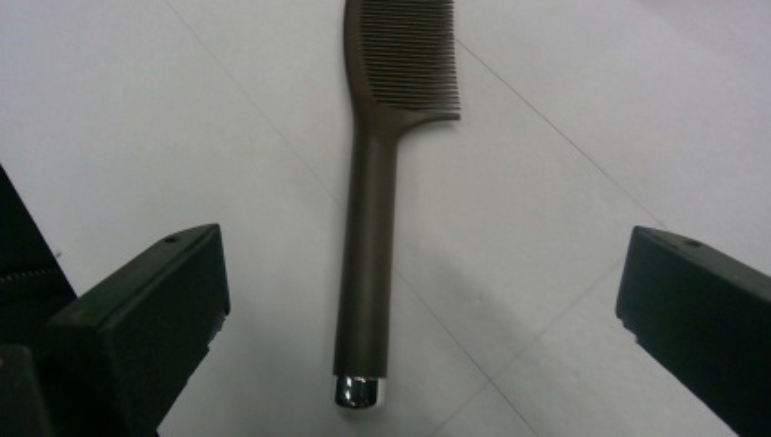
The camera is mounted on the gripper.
### What are the coordinates, in centimetres, of the handle in a camera-centered frame with axes x right, y down, z forward?
(-0.7, 2.6, 14.6)

### Compute the position of the dark plastic comb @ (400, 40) relative to the camera in centimetres. Axis convention: x right, y down, z forward.
(0.7, -8.1, 18.1)

